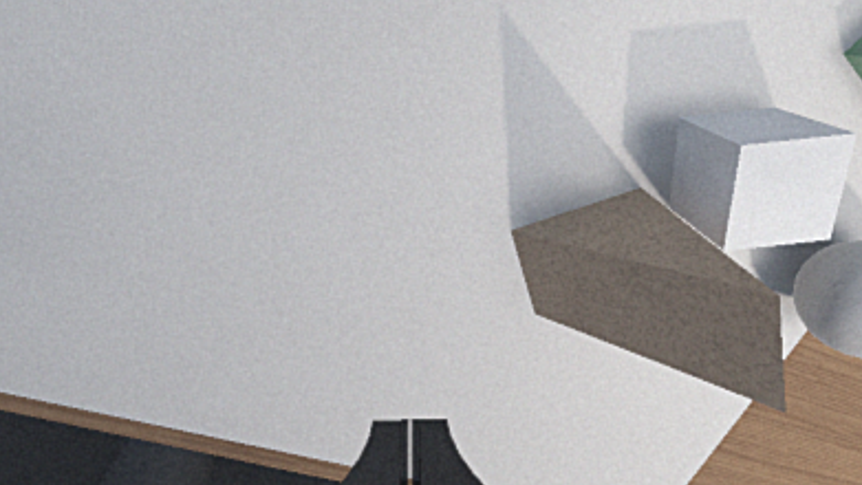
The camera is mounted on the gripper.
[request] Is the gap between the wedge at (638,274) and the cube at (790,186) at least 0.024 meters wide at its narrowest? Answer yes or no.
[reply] no
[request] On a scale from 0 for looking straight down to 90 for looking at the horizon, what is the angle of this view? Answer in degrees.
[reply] 27°
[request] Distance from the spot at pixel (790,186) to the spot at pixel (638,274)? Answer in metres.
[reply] 0.082 meters
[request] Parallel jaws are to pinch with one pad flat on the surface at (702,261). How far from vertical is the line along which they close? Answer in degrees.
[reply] 90°
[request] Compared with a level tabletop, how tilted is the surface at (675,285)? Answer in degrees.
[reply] 55°
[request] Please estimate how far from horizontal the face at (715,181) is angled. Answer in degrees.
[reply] 90°
